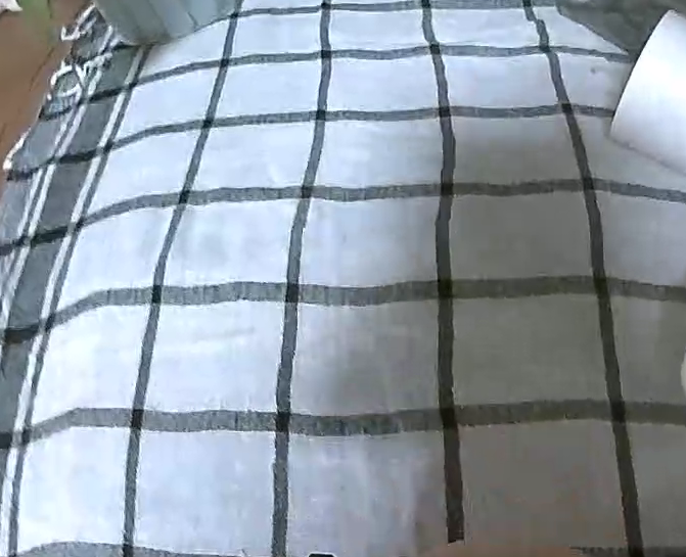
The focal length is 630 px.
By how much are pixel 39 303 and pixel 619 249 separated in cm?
26.4

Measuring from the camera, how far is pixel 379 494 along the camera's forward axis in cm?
20.4

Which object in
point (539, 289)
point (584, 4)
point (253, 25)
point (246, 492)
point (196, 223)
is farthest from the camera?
point (253, 25)

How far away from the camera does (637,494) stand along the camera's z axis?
0.186 meters

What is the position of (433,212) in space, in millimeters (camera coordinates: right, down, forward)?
(38, -28, 265)

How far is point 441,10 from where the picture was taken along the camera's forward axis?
0.354 m

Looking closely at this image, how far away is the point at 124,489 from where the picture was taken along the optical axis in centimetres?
22.2

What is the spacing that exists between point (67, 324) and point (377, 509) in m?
0.165

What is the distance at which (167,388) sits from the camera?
0.242 m

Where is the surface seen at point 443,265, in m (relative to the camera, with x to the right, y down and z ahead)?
(0.040, -0.005, 0.249)

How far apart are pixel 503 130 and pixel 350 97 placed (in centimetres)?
8.1

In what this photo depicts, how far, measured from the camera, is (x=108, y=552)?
8.25 inches

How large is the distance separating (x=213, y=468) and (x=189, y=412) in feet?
0.083

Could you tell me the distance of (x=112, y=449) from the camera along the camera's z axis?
9.13 inches

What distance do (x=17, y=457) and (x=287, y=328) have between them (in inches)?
5.20

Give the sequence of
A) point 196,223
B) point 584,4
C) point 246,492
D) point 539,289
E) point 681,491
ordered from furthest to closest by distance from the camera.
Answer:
point 584,4
point 196,223
point 539,289
point 246,492
point 681,491

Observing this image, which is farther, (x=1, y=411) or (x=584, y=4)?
(x=584, y=4)

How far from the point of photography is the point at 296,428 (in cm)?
22.3

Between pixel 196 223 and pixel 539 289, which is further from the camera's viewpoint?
pixel 196 223

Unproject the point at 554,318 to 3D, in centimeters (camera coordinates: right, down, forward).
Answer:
(8.0, 1.4, 22.9)

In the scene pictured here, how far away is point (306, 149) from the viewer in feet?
0.985

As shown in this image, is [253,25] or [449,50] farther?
[253,25]
